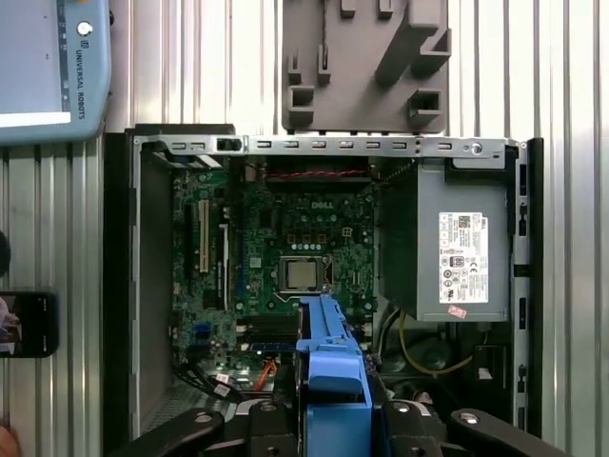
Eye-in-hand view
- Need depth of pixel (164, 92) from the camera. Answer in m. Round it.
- About 0.47 metres.
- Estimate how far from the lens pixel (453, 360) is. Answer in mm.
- About 467 millimetres.
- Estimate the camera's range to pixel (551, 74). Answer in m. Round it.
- About 0.48 metres.
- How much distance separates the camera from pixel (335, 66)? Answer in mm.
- About 468 millimetres.
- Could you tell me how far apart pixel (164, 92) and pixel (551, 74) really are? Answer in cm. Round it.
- About 50 centimetres.
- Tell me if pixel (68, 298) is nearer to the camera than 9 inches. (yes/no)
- No.
